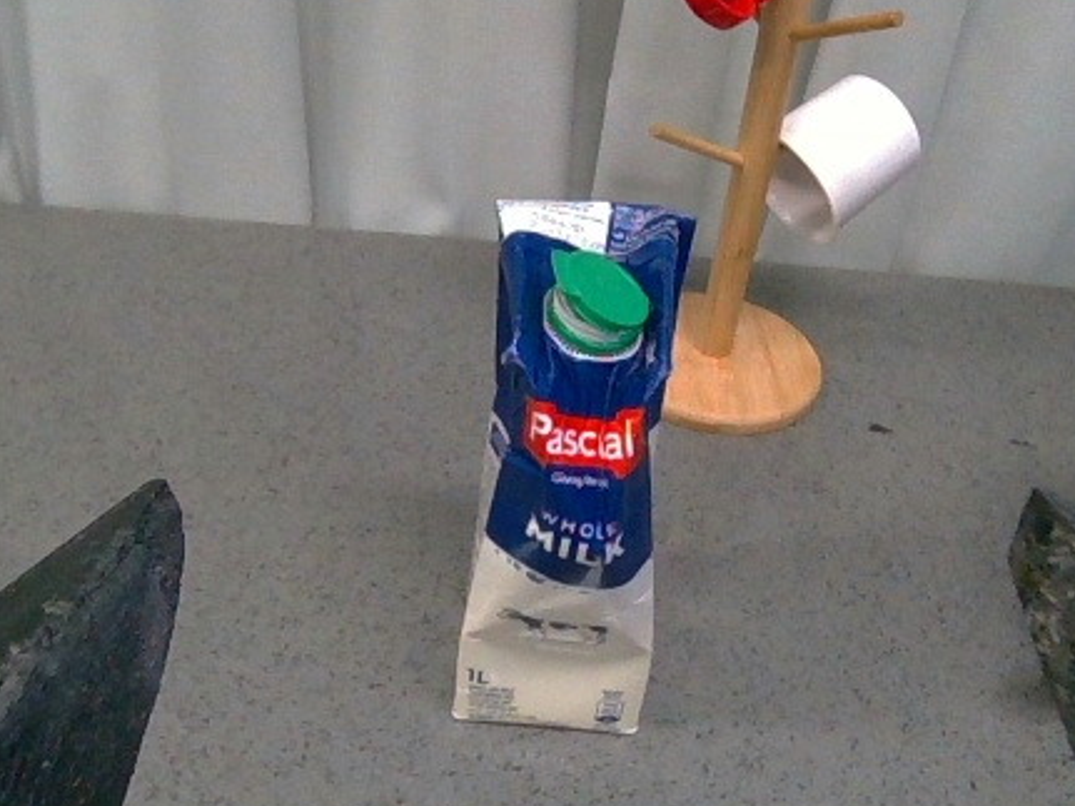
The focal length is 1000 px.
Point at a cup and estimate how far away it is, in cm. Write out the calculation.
Pixel: (851, 140)
Opposite edges: (796, 110), (874, 198)
Size in pixels = sqrt((874 - 796)**2 + (198 - 110)**2) = 118 px
Physical size ~ 6.2 cm
Distance = focal length * physical size / size in pixels = 1000 * 6.2 / 118 = 52.5 cm
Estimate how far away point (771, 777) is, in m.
0.382
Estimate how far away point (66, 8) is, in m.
0.653
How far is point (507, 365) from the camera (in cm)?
30.3
